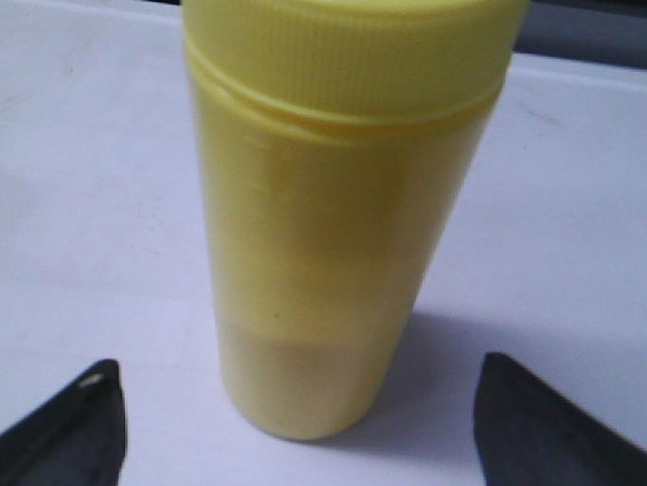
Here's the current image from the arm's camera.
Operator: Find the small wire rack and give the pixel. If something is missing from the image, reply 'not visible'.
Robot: not visible
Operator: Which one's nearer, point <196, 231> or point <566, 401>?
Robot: point <566, 401>
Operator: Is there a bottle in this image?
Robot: Yep
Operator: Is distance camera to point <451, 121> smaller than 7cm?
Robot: Nope
